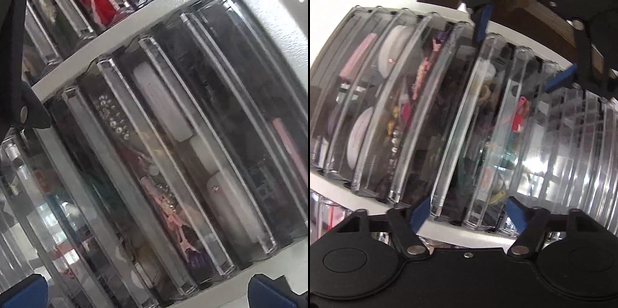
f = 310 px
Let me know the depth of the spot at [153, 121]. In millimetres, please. 288 mm
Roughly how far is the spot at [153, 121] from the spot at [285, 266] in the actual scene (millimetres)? 178 mm
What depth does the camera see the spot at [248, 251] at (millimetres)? 269 mm
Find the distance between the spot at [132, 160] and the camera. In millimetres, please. 290 mm
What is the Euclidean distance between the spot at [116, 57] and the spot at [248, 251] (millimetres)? 215 mm
